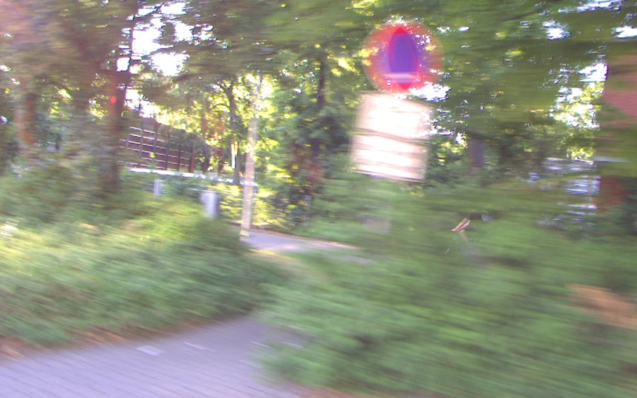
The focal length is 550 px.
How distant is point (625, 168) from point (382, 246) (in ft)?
52.6

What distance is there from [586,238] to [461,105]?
37.6 feet

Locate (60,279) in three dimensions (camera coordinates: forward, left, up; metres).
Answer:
(5.16, 2.33, -0.71)

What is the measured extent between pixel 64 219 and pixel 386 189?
5.94 m

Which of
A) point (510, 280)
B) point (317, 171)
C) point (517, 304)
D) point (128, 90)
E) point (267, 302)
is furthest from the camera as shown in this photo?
point (317, 171)

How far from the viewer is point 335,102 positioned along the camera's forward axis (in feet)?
68.3

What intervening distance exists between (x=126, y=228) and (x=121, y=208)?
0.91 metres

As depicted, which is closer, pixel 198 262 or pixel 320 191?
pixel 198 262

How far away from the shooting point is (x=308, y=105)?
68.7 feet

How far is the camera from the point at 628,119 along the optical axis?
4.74m

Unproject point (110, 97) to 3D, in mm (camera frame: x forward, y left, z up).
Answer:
(9451, 3406, 1609)

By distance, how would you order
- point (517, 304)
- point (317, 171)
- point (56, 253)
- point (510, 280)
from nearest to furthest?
point (517, 304) → point (510, 280) → point (56, 253) → point (317, 171)

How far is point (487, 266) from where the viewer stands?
472 centimetres

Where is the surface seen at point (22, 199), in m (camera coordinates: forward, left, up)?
(9.54, 4.87, -0.03)

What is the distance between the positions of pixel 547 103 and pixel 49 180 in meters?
9.71

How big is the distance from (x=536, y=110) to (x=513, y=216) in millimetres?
1083

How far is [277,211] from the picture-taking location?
21.4 metres

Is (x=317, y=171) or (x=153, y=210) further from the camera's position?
(x=317, y=171)

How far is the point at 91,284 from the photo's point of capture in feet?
18.6

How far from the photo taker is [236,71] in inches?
315

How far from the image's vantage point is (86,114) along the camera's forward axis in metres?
9.45

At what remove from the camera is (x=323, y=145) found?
879 inches

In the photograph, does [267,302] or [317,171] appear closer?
[267,302]
